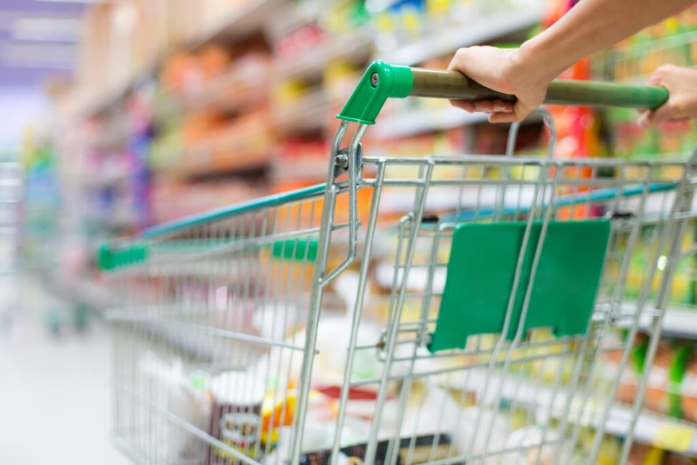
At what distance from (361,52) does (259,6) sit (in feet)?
3.33

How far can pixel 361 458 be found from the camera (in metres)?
1.15

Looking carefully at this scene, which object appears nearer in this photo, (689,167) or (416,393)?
(689,167)

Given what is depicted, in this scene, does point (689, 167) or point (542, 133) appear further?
point (542, 133)

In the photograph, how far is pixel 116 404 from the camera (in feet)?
5.24

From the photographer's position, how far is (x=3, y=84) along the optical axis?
49.8ft

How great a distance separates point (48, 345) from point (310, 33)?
9.45 feet

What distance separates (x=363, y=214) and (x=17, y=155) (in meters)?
10.1

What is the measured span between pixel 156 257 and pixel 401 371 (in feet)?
2.14

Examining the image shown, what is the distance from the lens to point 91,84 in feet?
26.9

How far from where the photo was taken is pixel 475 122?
261 centimetres

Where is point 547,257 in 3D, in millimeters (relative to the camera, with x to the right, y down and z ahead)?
(312, 39, 1049)

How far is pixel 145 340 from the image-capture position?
1594mm

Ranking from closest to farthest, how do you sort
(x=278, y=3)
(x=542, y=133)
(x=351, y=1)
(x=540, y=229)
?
1. (x=540, y=229)
2. (x=542, y=133)
3. (x=351, y=1)
4. (x=278, y=3)

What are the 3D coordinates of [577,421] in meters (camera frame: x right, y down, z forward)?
(0.40, 0.33, 1.17)

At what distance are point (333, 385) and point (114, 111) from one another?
708 centimetres

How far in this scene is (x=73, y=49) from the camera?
1230cm

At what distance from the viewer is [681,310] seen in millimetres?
1719

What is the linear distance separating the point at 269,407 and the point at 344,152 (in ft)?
2.10

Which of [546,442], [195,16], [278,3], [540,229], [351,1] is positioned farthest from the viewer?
[195,16]

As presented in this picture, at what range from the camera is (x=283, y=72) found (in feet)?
12.6

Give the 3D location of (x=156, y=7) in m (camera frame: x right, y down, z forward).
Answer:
(-1.57, -1.85, 5.48)

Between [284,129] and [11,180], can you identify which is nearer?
[11,180]
